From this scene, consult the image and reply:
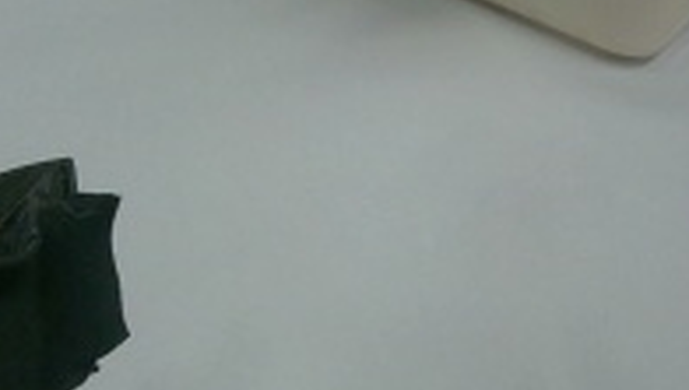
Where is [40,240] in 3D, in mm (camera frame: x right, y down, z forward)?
(-31, 5, 80)

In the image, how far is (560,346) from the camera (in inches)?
8.95

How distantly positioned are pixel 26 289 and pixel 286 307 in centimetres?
15.5

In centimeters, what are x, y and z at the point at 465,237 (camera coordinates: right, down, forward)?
(4.2, 1.4, 26.0)

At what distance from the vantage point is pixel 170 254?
0.789ft

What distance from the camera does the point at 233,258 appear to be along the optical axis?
0.242 metres

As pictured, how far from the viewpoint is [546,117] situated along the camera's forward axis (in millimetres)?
323

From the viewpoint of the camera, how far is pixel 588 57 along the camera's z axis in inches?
14.48

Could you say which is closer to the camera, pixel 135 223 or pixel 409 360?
pixel 409 360

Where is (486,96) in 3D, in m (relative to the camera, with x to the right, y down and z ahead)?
(0.063, -0.043, 0.332)

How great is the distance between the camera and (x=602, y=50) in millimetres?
375

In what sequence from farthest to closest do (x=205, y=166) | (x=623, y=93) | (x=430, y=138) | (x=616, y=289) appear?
(x=623, y=93) → (x=430, y=138) → (x=205, y=166) → (x=616, y=289)

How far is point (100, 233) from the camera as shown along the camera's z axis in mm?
87

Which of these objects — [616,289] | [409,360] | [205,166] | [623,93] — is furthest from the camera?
[623,93]

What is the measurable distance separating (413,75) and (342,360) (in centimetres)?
16.1

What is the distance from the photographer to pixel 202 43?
34.1cm

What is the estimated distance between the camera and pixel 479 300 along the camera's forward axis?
239mm

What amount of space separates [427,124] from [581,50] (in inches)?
4.51

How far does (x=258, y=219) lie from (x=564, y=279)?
0.103m

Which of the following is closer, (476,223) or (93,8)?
(476,223)

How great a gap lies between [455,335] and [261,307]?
0.058m

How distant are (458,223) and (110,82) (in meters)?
0.151

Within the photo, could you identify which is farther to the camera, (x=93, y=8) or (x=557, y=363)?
(x=93, y=8)
